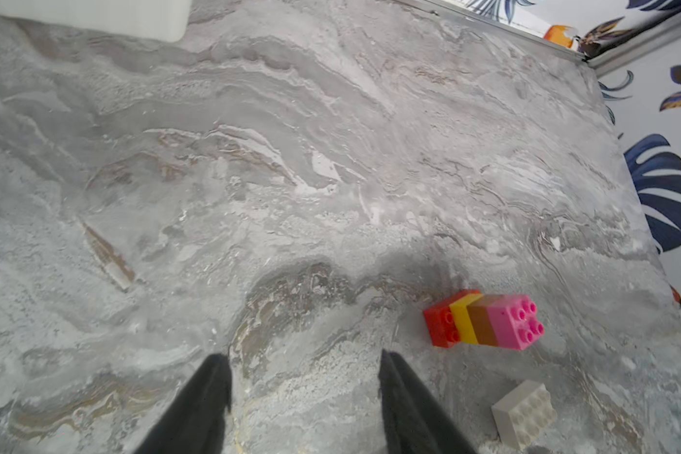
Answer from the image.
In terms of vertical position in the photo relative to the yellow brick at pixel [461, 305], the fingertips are further down.
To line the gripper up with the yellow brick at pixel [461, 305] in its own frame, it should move 141 mm right and 135 mm down.
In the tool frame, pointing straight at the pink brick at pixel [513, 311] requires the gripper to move down.
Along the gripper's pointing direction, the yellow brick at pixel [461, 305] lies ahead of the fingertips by 157 mm.
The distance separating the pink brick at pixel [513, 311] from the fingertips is 232 mm.
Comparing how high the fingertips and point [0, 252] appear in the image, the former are lower.
